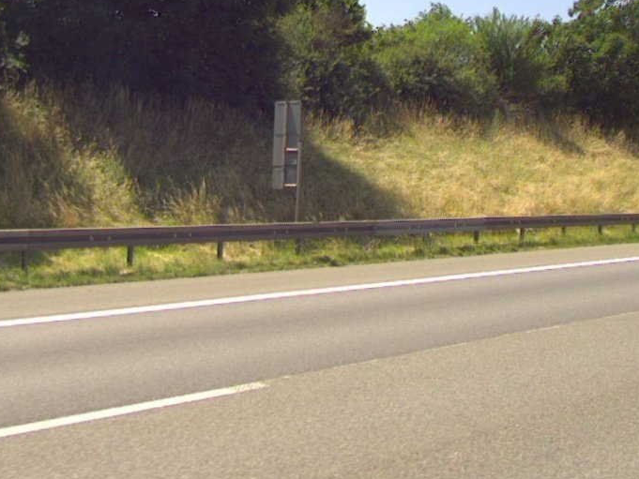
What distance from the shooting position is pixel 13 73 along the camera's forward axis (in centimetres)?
2366

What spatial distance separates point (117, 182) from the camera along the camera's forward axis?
66.7 feet

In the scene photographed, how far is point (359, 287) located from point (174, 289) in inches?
107

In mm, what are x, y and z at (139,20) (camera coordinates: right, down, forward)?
(-4724, -5515, 23763)

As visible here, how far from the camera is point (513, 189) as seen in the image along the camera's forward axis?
32.6m

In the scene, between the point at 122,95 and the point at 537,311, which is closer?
the point at 537,311

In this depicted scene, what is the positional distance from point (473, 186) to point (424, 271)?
15368mm

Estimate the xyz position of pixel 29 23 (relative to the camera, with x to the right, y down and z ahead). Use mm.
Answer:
(-7883, -5626, 24384)

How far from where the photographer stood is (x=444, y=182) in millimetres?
30247

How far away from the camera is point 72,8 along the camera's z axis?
22.9m

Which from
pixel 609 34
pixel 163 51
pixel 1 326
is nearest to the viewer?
pixel 1 326

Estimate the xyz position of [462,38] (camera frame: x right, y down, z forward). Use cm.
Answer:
(608, -840, 4084)

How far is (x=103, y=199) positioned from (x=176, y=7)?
6.70 meters

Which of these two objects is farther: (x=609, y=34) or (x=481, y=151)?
(x=609, y=34)

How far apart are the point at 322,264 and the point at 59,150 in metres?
7.54

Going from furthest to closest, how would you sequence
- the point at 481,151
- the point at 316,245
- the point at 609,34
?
1. the point at 609,34
2. the point at 481,151
3. the point at 316,245

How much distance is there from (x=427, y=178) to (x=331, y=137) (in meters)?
3.31

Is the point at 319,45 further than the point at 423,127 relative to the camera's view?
No

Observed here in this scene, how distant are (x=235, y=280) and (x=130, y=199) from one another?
20.9 feet

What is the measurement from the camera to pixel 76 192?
19315 millimetres

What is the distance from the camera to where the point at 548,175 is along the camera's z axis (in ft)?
116

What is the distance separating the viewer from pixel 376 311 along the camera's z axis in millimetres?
11147

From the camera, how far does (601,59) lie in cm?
4768
